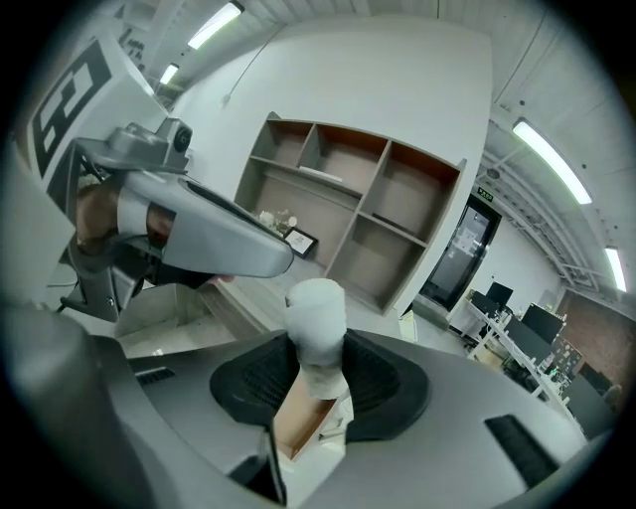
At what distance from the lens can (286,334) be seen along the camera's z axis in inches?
3.62

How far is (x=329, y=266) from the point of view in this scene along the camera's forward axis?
55.8 cm

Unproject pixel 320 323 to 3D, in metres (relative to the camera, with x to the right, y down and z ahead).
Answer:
(0.000, 0.040, 0.083)

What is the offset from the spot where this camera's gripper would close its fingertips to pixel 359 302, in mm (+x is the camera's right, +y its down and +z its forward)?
(146, 120, 411)

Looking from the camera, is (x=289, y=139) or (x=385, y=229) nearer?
(x=385, y=229)

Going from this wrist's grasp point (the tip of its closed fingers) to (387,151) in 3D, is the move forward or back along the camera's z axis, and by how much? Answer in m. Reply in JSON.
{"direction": "forward", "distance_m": 0.314}

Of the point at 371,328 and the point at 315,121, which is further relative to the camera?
the point at 315,121

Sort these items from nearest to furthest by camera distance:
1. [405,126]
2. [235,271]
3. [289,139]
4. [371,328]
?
[235,271] → [371,328] → [405,126] → [289,139]

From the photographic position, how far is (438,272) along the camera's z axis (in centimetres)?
272.3

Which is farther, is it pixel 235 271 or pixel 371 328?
pixel 371 328

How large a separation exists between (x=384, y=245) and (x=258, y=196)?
0.730m

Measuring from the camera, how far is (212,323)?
82.7 centimetres

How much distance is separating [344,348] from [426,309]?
3546mm

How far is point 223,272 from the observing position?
0.074 metres

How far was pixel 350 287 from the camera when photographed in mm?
606

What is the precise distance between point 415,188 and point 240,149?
43.32 inches

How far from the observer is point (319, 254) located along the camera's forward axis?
0.710 meters

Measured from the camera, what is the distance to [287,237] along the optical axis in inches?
28.21

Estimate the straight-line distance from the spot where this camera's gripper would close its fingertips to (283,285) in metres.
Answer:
0.331

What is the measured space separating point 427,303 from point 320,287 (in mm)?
3748

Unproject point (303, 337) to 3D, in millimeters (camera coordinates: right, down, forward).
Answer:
(-11, 51, 86)

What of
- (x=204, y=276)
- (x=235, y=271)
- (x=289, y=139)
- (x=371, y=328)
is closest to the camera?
(x=235, y=271)

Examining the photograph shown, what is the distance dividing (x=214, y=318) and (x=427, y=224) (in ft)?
4.363

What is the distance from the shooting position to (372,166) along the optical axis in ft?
1.842

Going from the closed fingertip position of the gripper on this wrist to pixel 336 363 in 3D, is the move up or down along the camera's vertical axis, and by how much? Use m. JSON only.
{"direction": "down", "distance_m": 0.024}

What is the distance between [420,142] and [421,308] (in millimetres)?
3210

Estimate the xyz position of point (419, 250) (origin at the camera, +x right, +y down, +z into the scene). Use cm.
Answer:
(33.5, -1.6, 45.4)
